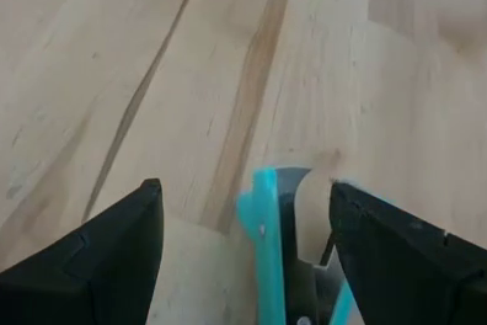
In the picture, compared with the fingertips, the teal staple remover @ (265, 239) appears lower.
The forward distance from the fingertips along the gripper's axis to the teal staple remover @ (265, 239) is 0.02 meters.
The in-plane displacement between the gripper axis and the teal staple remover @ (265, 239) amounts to 0.01 meters to the right and 0.03 meters down.
